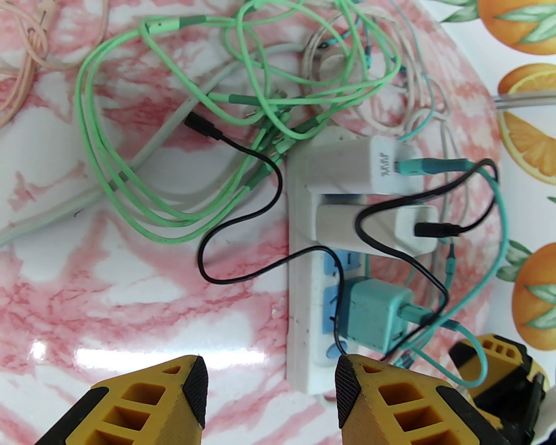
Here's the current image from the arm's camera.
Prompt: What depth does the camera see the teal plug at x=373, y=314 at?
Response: 0.160 metres

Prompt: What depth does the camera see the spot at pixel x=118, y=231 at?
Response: 0.142 metres

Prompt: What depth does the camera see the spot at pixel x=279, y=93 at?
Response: 0.188 metres

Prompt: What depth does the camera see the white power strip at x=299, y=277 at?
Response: 0.187 metres

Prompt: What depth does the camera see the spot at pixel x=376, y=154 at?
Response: 0.128 metres

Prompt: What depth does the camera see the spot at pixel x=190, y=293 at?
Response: 0.166 metres

